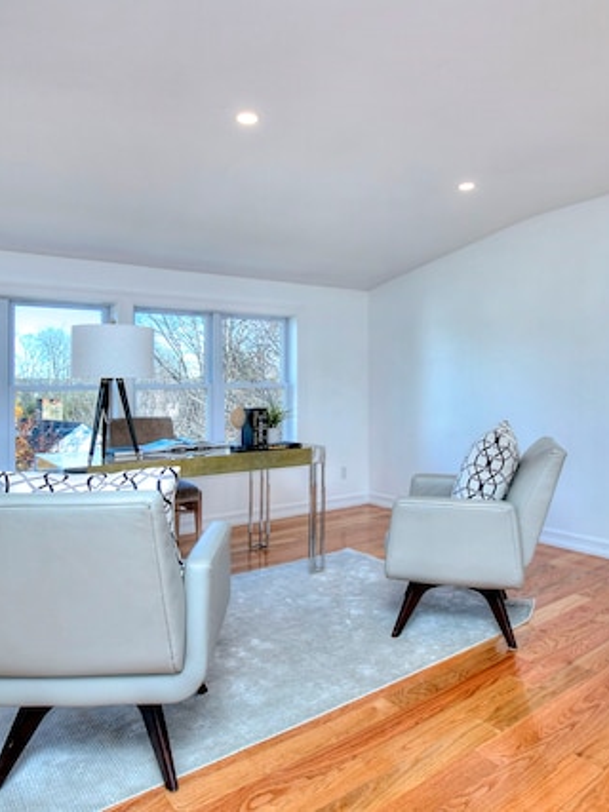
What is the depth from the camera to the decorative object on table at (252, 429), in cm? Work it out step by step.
Edge pixels: (249, 407), (249, 450)
Actual span parallel to the image plane ≈ 25.1 cm
Span in the image = 450 − 407 = 43 px
Focal length ≈ 560 px
Distance from the camera = focal length × actual span / span in the image = 560 × 25.1 / 43 = 326.9 cm
